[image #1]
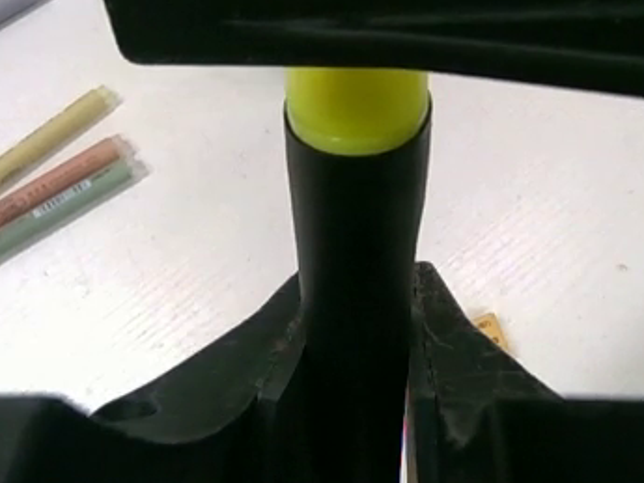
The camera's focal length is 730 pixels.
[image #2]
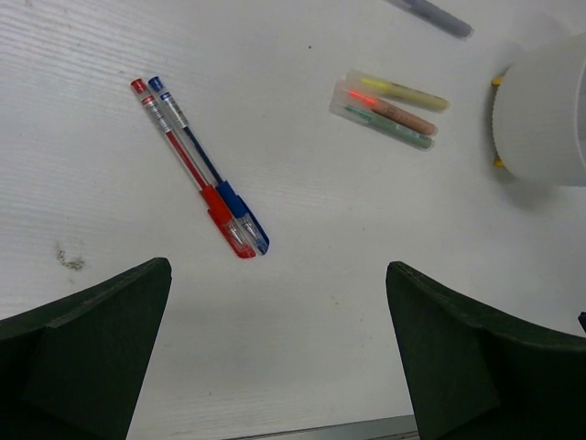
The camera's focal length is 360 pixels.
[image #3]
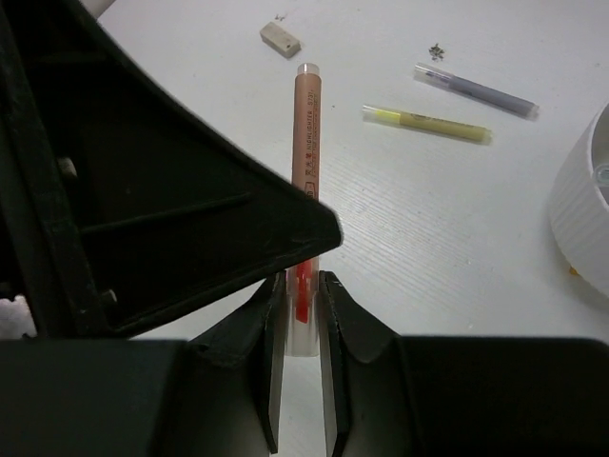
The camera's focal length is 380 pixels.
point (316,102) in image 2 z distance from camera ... 297 millimetres
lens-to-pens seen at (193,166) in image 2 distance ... 256 millimetres
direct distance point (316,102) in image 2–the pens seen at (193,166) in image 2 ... 116 millimetres
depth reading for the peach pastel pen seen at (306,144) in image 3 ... 148 millimetres
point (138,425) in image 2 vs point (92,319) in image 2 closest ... Point (92,319) in image 2
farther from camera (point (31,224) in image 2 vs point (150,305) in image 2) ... Point (31,224) in image 2
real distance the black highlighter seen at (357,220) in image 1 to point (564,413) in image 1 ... 56 millimetres
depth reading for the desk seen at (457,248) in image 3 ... 302 millimetres
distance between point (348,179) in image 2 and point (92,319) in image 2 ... 258 millimetres
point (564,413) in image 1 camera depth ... 34 millimetres
